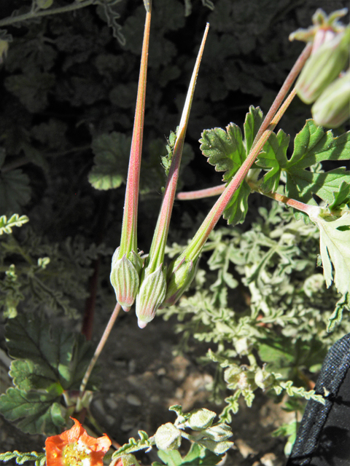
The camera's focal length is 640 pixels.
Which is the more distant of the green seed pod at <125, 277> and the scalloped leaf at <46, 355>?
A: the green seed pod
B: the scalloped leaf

B: the scalloped leaf

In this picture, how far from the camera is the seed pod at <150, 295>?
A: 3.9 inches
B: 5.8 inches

A: 3.9 inches

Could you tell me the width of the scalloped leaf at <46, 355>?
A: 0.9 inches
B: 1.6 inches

A: 0.9 inches

